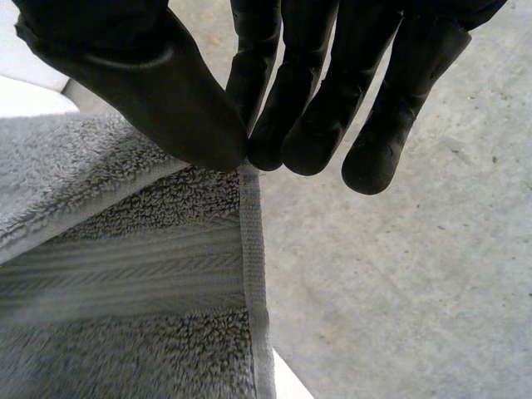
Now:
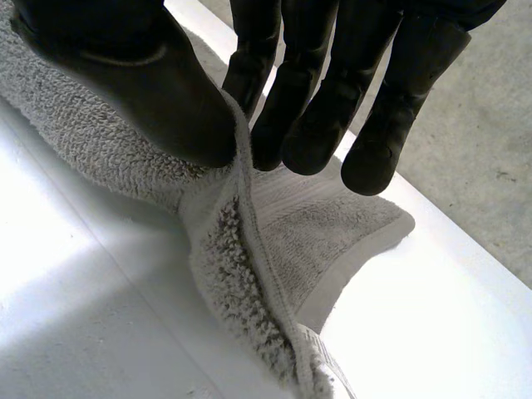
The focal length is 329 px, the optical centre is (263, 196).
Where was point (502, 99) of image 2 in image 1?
[320, 284]
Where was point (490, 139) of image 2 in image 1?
[314, 311]
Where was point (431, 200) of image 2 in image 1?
[276, 350]
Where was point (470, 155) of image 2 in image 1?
[301, 320]
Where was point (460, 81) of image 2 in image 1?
[295, 266]
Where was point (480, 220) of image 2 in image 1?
[308, 370]
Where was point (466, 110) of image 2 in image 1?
[299, 287]
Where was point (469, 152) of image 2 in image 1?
[300, 317]
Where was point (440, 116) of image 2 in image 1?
[283, 288]
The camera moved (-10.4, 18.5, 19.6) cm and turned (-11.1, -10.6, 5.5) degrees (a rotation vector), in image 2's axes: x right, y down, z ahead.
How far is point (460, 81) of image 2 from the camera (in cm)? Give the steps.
Match in image 1: (295, 266)
Lens distortion: small
Without the rotation = (295, 266) rotated by (11.1, 10.6, -5.5) degrees = (361, 196)
Shift in y = 196 - 81 = 115 px
Pixels from centre = 196 - 196 = 0 px
Depth = (focal length × move down - pixels from centre × move ahead) / shift = (329 × 18.5 - 0 × 19.6) / 115 = (6086.5 - 0) / 115 = 6086.5 / 115 = 52.9 cm
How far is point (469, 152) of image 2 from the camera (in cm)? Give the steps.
Match in image 1: (300, 317)
Lens distortion: small
Without the rotation = (300, 317) rotated by (11.1, 10.6, -5.5) degrees = (369, 245)
Shift in x = 369 - 469 = -100 px
Pixels from centre = 369 - 263 = 106 px
Depth = (focal length × move right - pixels from centre × move ahead) / shift = (329 × (-10.4) - 106 × 19.6) / (-100) = (-3421.6 - 2077.6) / (-100) = -5499.2 / (-100) = 55.0 cm
